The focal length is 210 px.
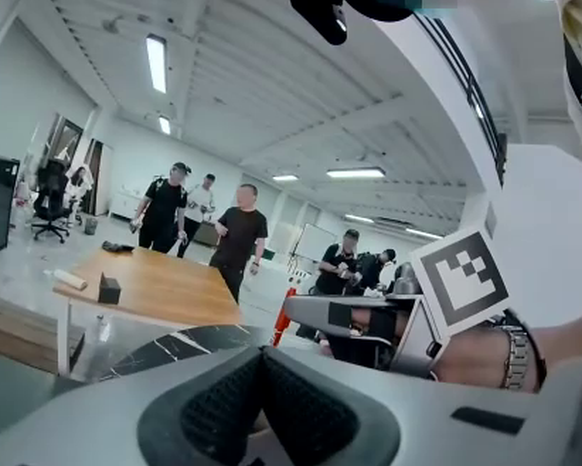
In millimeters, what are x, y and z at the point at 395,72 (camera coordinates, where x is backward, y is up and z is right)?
(-1347, 1186, 806)

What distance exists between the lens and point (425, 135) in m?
2.269

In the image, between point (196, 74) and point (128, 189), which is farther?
point (128, 189)

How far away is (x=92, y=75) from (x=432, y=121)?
5366 millimetres

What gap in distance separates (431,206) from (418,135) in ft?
8.491

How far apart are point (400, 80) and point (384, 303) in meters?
1.891

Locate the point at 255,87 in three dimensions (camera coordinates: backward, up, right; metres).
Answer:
(-2.525, 1.944, -0.419)

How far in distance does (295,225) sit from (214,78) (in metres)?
4.251

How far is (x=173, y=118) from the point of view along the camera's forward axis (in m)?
4.273

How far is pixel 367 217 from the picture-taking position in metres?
6.005

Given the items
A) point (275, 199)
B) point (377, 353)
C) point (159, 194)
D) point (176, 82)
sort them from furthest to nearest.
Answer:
point (275, 199), point (176, 82), point (159, 194), point (377, 353)

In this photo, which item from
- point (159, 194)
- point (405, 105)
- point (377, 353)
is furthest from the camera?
point (159, 194)

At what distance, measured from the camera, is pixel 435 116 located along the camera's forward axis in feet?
5.268

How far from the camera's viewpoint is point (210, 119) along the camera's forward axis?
13.327 feet

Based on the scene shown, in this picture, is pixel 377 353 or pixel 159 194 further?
pixel 159 194

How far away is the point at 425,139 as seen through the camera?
2.348 metres

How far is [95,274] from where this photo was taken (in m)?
0.895

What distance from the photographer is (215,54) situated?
1976mm

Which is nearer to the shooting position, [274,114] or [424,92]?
[424,92]

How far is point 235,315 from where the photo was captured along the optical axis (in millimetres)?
1254

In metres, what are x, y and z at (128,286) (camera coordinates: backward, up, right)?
(-0.969, -0.298, -0.905)

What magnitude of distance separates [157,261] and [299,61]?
2.313m

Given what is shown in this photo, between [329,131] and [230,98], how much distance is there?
1612 millimetres
